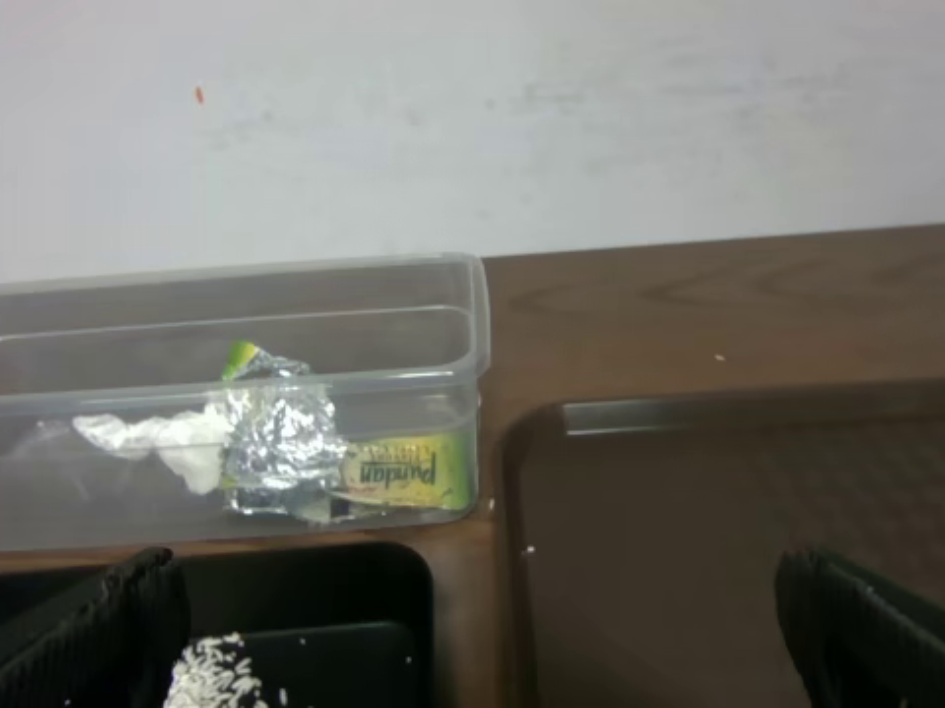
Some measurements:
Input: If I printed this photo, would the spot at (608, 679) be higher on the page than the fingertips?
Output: no
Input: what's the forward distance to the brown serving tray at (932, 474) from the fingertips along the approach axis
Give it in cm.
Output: 20.2cm
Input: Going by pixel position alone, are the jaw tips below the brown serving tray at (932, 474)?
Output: yes
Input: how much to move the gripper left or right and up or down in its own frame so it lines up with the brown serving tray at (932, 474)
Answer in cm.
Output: right 23.9cm, then down 13.1cm
